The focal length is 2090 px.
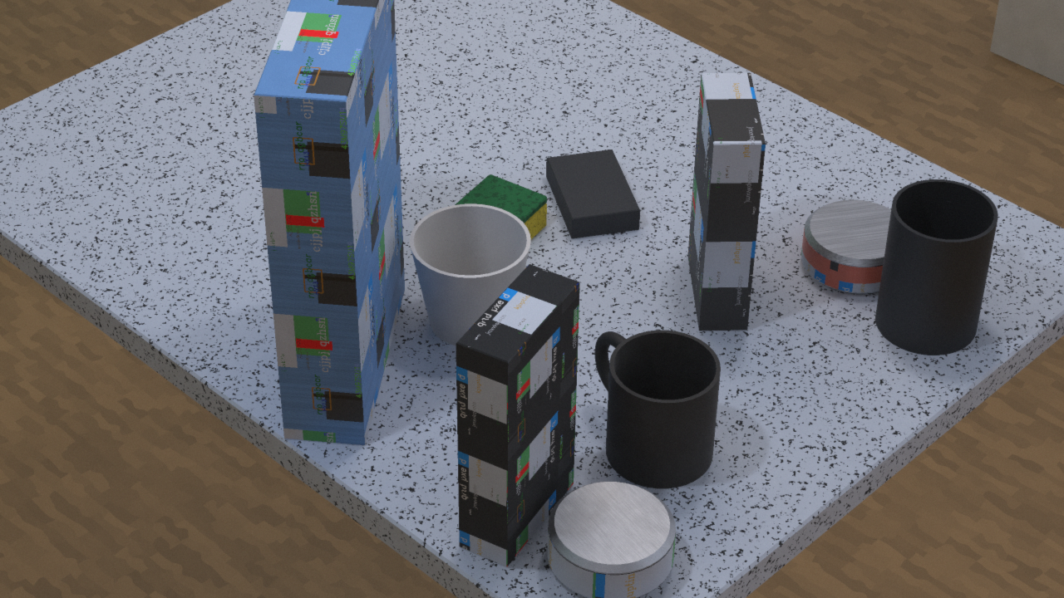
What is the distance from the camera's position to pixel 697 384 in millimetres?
1482

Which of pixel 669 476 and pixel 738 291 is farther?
pixel 738 291

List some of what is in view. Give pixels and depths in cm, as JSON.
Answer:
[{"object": "can", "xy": [846, 245], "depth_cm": 162.1}, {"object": "mug", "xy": [934, 270], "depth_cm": 152.4}]

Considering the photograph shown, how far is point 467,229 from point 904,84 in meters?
1.811

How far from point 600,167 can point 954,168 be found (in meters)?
1.486

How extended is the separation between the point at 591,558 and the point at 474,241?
330mm

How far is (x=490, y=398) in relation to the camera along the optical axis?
1.313 meters

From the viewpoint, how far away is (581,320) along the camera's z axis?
1603 millimetres

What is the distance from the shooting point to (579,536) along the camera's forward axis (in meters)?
1.376

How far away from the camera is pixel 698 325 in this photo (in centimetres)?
159.4

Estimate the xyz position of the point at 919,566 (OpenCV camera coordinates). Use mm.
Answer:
(458, 317, 2466)

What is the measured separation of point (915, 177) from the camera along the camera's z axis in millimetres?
1752

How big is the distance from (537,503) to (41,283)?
1.627 feet

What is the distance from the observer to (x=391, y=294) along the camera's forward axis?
156.2cm

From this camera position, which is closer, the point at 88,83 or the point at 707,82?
the point at 707,82

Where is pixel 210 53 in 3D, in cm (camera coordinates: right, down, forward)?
(-29.1, -22.2, 188.9)

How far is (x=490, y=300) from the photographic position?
154.0cm

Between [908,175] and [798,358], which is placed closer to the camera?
[798,358]
